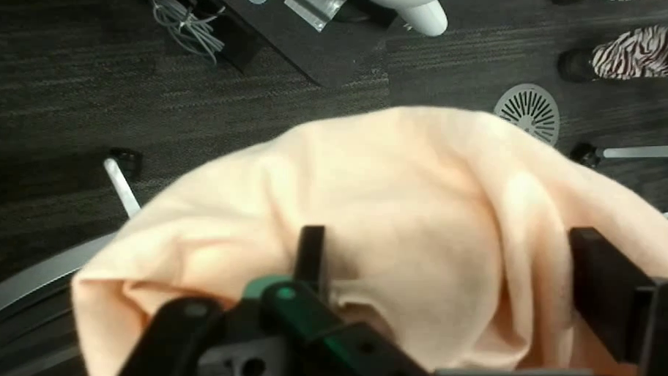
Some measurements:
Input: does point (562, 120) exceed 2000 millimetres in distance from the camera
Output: no
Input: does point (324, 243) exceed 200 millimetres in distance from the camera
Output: no
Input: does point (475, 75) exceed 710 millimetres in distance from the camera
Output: yes
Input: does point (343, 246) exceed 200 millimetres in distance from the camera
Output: no
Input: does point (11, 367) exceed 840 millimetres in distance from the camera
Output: no
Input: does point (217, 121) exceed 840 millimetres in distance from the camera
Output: yes
